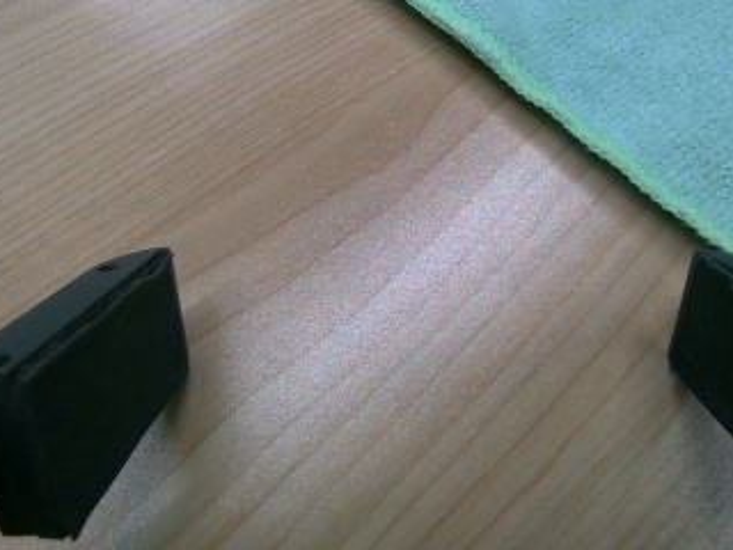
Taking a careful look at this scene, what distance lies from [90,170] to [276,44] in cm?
5.5

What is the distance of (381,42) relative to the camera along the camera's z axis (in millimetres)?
128

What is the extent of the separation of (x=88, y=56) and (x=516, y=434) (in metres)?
0.136

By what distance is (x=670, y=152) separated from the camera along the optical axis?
0.112 metres

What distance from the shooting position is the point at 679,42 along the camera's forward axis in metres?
0.125

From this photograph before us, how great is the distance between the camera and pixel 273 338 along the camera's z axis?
0.327 feet

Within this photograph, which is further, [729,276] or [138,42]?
[138,42]

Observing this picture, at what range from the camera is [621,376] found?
93 mm

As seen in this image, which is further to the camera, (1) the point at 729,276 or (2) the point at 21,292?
(2) the point at 21,292

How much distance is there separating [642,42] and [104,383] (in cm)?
14.3

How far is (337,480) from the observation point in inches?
3.51

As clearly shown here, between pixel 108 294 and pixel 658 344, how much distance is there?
9.7 cm

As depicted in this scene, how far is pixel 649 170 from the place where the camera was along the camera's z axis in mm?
111

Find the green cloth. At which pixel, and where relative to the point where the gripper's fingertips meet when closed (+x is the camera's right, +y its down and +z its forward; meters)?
[715, 104], offset (0.070, -0.044, 0.006)

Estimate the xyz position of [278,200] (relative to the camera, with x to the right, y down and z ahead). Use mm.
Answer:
(-19, -16, 111)

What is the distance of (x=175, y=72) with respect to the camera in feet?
0.416

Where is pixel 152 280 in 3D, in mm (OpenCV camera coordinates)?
(-32, 1, 77)

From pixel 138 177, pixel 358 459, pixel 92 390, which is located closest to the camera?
pixel 92 390
